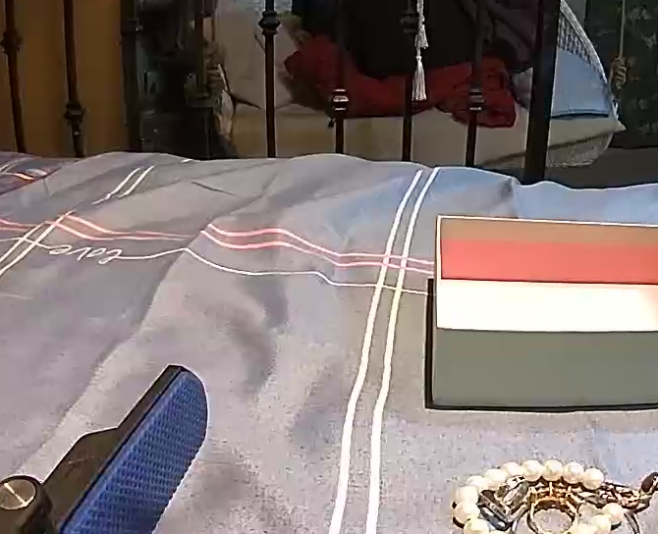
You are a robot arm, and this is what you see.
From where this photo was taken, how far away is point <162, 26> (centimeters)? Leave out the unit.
214.5

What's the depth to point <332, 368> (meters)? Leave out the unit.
0.323

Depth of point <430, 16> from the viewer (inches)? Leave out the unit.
62.6

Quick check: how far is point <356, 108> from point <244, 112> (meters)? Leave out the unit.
0.290

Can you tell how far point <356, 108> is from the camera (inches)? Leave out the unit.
56.7

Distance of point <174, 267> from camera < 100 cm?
yes

